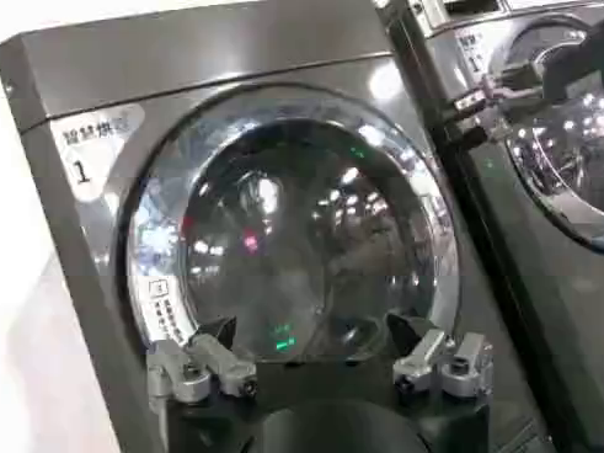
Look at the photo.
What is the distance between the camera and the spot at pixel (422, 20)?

86.1 cm

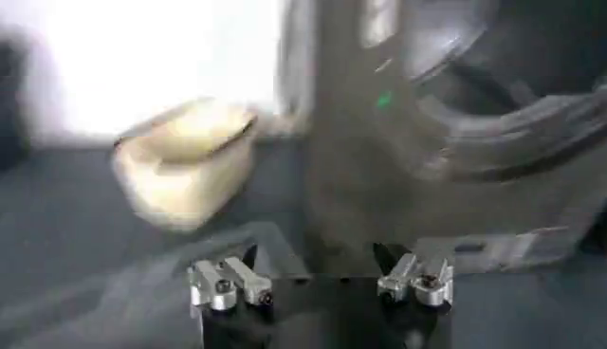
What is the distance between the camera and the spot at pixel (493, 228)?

68.5 cm

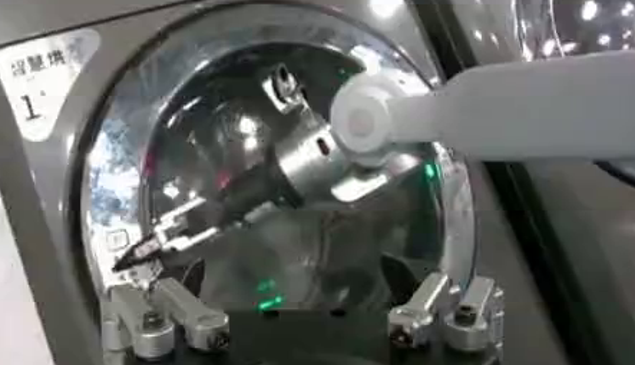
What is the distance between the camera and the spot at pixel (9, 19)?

54.7 cm

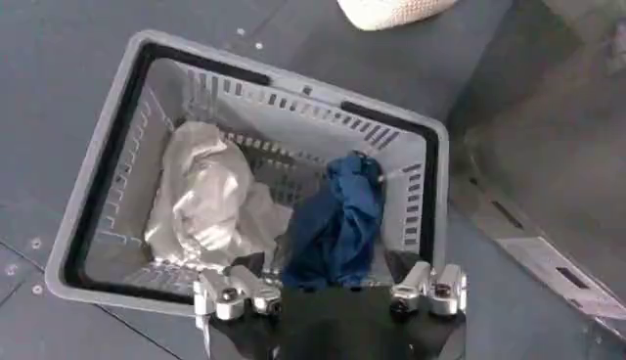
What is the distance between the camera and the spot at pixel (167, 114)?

48.1 cm

